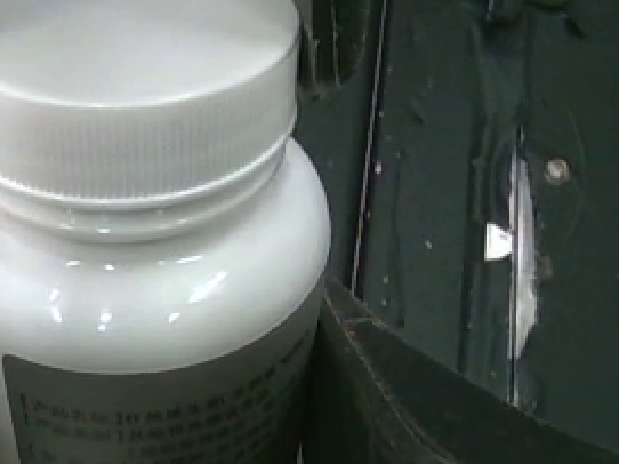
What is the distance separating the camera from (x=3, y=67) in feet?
0.26

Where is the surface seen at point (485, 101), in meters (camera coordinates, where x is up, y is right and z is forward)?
(0.057, 0.075, 0.399)

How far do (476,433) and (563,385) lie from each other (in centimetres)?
28.6

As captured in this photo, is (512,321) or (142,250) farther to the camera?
(512,321)

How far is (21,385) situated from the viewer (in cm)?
9.4

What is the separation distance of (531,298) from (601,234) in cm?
4.4

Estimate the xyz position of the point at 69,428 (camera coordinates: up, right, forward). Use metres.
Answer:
(-0.022, -0.027, 0.098)

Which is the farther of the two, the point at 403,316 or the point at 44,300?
the point at 403,316

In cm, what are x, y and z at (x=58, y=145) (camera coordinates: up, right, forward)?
(0.8, -2.3, 7.9)

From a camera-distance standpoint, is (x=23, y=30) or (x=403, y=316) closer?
(x=23, y=30)

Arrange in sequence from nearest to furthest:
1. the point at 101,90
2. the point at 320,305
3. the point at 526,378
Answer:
1. the point at 101,90
2. the point at 320,305
3. the point at 526,378

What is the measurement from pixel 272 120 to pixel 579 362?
29.7 cm

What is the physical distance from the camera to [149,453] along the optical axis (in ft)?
0.33

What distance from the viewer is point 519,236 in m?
0.38

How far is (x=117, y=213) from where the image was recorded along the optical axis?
0.278 feet

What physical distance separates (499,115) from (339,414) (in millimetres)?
309

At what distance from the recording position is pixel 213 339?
0.306 ft

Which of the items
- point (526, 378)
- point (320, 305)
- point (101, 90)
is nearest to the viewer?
point (101, 90)

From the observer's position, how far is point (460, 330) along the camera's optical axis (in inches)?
14.04

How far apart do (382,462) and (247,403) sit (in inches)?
0.92

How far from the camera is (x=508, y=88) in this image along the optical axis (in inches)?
15.89

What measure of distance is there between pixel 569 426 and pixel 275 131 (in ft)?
0.95

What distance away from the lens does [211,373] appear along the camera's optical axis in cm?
9.6
